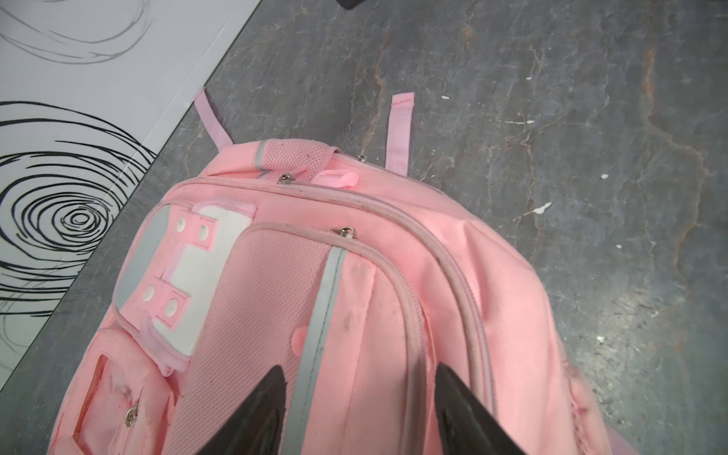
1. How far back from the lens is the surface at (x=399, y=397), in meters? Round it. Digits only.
0.11
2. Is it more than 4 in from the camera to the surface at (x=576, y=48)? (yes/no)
yes
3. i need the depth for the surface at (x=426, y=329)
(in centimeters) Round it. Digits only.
12
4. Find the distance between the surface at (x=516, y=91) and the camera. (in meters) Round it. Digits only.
0.26
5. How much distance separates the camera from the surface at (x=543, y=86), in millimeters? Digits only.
255
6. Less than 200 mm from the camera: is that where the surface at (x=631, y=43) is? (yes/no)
no
